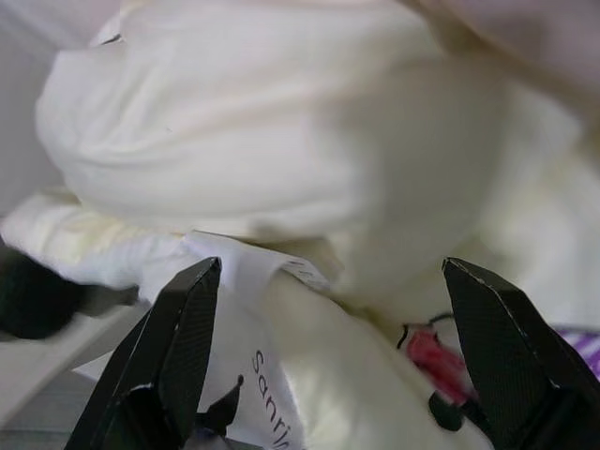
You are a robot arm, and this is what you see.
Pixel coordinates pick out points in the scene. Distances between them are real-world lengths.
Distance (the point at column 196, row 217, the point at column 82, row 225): 97 mm
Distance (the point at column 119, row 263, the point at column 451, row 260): 160 mm
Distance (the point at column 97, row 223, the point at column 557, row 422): 217 mm
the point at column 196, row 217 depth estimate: 162 mm
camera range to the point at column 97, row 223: 212 mm
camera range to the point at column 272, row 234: 153 mm
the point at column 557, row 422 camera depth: 69 mm
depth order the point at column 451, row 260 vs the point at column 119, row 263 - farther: the point at column 119, row 263
